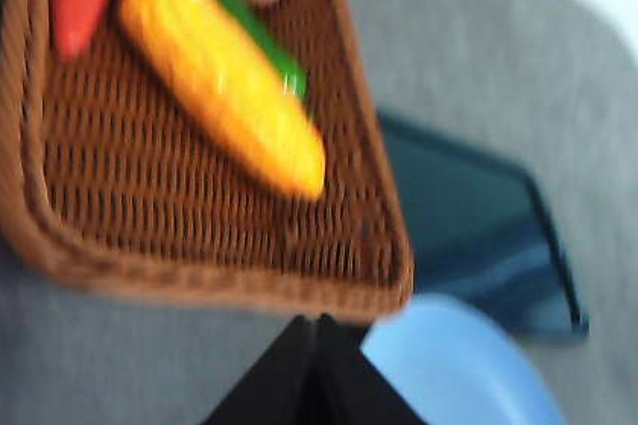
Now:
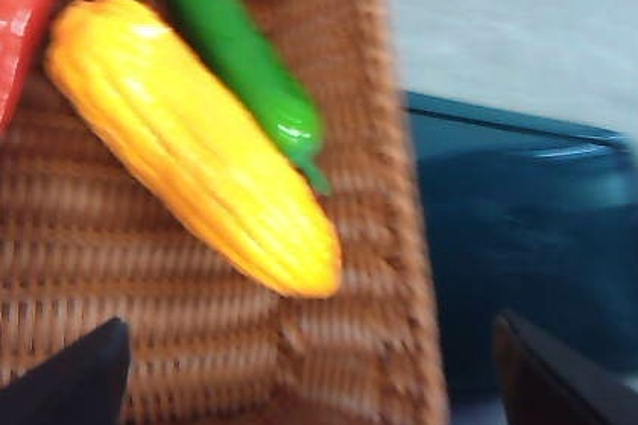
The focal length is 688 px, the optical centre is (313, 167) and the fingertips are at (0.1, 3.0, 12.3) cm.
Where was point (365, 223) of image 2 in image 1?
[343, 147]
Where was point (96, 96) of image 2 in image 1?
[157, 26]
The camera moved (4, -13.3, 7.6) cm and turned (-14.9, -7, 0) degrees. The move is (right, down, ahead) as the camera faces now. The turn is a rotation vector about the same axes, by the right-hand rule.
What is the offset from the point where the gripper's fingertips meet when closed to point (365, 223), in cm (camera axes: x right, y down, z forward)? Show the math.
Same point in image 1: (343, 147)
Lens distortion: small
Corrected for the turn = (343, 147) rotated by (14.9, 7, 0) degrees = (432, -39)
Shift in y = -39 - 223 = -262 px
Pixels from centre = -39 - 167 = -206 px
Depth = (focal length * move down - pixels from centre * move ahead) / shift = (688 * (-13.3) - (-206) * 7.6) / (-262) = (-9150.4 - (-1565.6)) / (-262) = -7584.8 / (-262) = 28.9 cm
Right of the camera = (x - centre x) * depth / focal length = (365 - 313) * 28.9 / 688 = 2.2 cm
Down from the camera = (y - centre y) * depth / focal length = (223 - 167) * 28.9 / 688 = 2.4 cm
From the fingertips = (right, down, depth) - fingertips = (2.2, 2.4, 28.9) - (0.1, 3.0, 12.3) = (2.1, -0.6, 16.6) cm
Between the fingers? no
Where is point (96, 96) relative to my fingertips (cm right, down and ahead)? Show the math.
Same point in image 1: (157, 26)
Lens distortion: small
Corrected for the turn = (157, 26) rotated by (14.9, 7, 0) degrees = (234, -171)
Shift in y = -171 - 96 = -267 px
Pixels from centre = -171 - 167 = -338 px
Depth = (focal length * move down - pixels from centre * move ahead) / shift = (688 * (-13.3) - (-338) * 7.6) / (-267) = (-9150.4 - (-2568.8)) / (-267) = -6581.6 / (-267) = 24.7 cm
Right of the camera = (x - centre x) * depth / focal length = (96 - 313) * 24.7 / 688 = -7.8 cm
Down from the camera = (y - centre y) * depth / focal length = (96 - 167) * 24.7 / 688 = -2.5 cm
From the fingertips = (right, down, depth) - fingertips = (-7.8, -2.5, 24.7) - (0.1, 3.0, 12.3) = (-7.9, -5.5, 12.4) cm
Between the fingers? no
